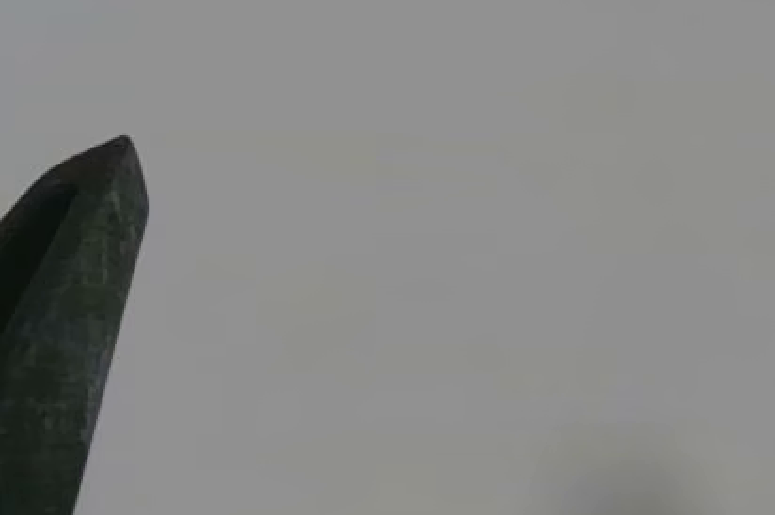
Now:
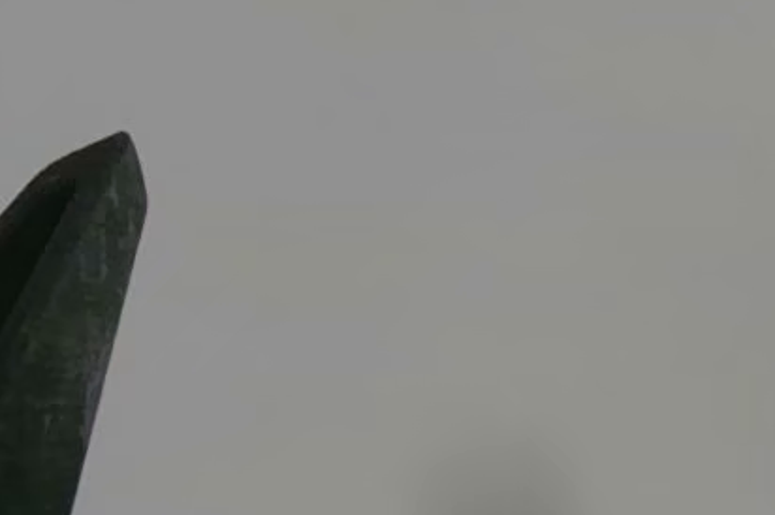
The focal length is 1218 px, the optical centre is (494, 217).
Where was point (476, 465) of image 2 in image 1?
[620, 454]
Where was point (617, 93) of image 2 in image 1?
out of view
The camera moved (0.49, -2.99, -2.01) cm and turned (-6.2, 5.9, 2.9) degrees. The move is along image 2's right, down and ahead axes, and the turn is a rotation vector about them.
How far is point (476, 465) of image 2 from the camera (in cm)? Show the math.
In image 1: (620, 454)
Lens distortion: small
With the camera's turn undone = (620, 454) rotated by (6.2, -5.9, -2.9) degrees = (501, 315)
Shift in y = 315 - 465 = -150 px
Pixels from centre = 315 - 217 = 98 px
Depth = (focal length · move down - pixels from centre · move ahead) / shift = (1218 · (-2.99) - 98 · (-2.01)) / (-150) = (-3641.82 - (-196.98)) / (-150) = -3444.84 / (-150) = 23.0 cm
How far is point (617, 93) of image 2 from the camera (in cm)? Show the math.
In image 1: out of view, so can't triangulate
Depth by eye ≈ 28.8 cm
